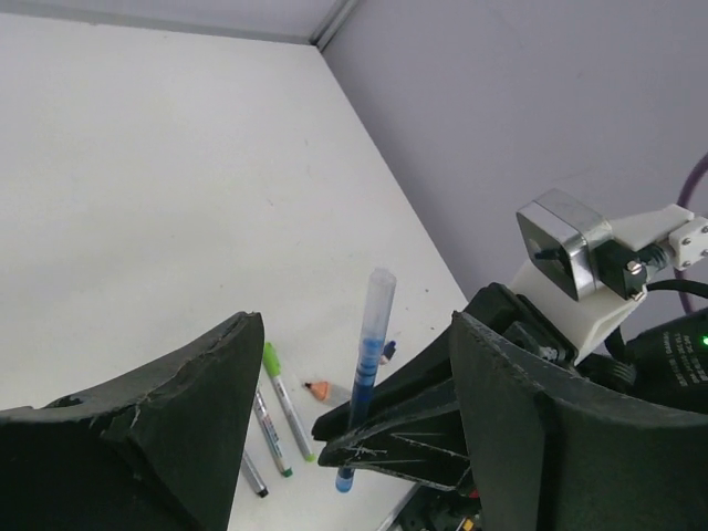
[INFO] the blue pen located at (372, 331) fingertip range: 4.2 cm
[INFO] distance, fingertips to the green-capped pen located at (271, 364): 35.7 cm
